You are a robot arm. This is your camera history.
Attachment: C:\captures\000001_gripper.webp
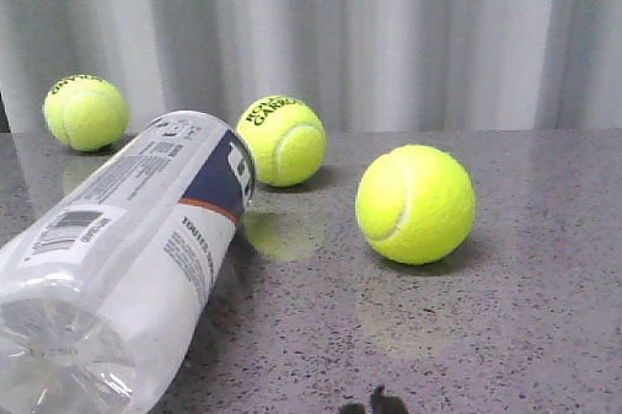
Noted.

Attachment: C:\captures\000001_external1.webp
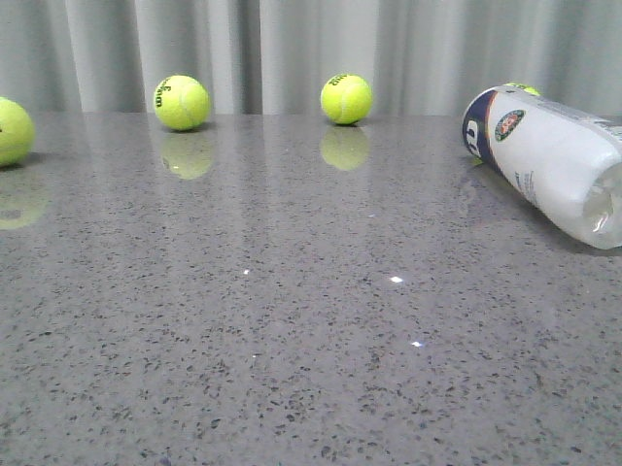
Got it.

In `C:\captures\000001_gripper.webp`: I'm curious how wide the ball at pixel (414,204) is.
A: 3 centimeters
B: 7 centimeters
B
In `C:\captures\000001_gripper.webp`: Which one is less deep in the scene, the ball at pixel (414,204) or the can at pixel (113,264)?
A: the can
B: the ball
A
